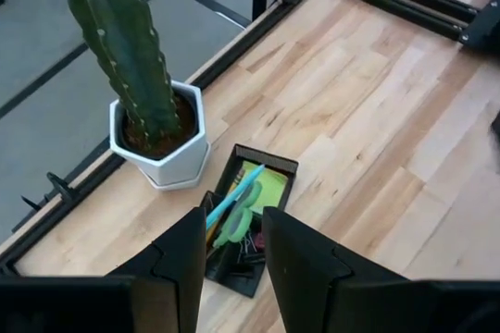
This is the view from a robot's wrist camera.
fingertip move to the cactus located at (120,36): 4 inches left, 3 inches up and 8 inches forward.
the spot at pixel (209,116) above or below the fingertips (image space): Above.
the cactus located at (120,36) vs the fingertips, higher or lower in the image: Higher.
